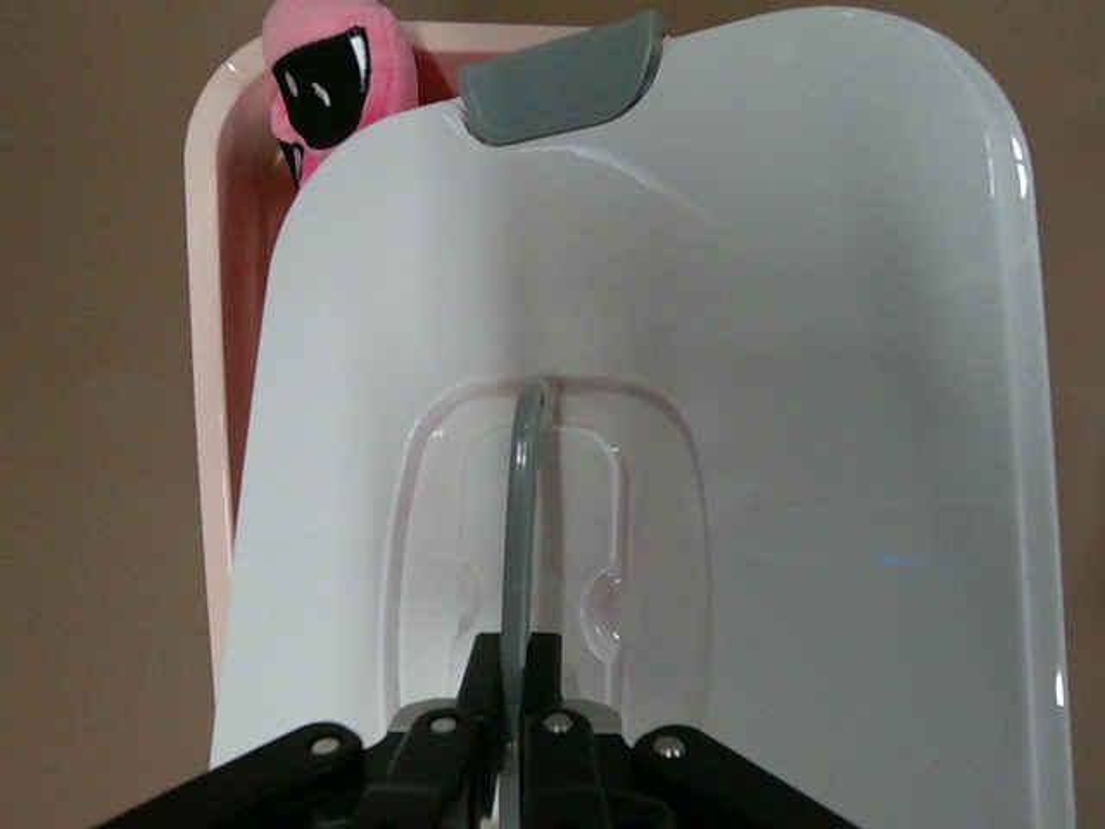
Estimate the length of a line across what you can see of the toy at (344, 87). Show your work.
Real size ≈ 5.5 cm
Edges: (273, 96), (418, 79)
Size in the image = √((418 - 273)² + (96 - 79)²) = 146 px
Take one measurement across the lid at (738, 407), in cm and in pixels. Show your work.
Real size ≈ 22.4 cm
Edges: (259, 360), (1053, 438)
Size in the image = √((1053 - 259)² + (438 - 360)²) = 798 px
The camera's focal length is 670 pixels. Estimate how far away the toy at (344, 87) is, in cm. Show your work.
Depth = focal length × real size / size in the image = 670 × 5.5 / 146 = 25.2 cm
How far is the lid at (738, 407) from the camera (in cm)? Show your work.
Depth = focal length × real size / size in the image = 670 × 22.4 / 798 = 18.8 cm
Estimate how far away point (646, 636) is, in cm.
19.0
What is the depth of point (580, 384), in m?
0.20
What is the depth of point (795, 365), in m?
0.19
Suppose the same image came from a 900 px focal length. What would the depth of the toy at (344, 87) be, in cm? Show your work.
Depth = focal length × real size / size in the image = 900 × 5.5 / 146 = 33.9 cm
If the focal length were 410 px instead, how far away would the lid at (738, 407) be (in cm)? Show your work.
Depth = focal length × real size / size in the image = 410 × 22.4 / 798 = 11.5 cm
